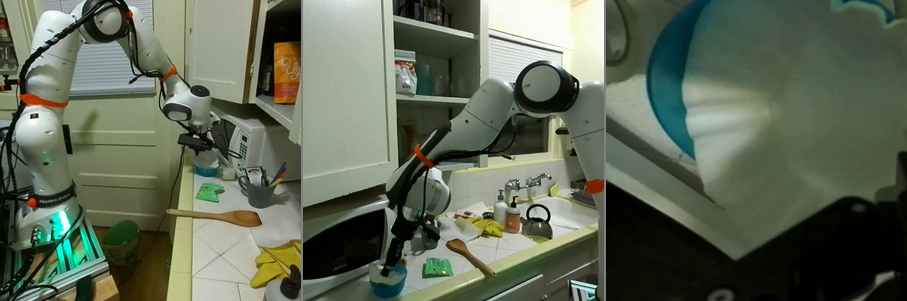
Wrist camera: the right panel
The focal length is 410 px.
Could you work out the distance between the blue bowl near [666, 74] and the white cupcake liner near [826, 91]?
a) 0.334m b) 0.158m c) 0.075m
c) 0.075m
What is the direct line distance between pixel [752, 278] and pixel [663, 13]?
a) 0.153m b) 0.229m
a) 0.153m
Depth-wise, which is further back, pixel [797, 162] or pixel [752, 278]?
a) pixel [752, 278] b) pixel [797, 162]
b) pixel [797, 162]
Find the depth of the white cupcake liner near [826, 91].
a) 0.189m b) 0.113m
a) 0.189m
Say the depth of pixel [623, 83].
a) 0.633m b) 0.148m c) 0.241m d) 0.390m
c) 0.241m
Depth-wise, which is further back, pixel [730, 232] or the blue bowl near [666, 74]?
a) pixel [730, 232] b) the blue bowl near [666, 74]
a) pixel [730, 232]
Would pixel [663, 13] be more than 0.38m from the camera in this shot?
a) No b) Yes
a) No
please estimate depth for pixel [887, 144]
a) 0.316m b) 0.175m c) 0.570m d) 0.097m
b) 0.175m
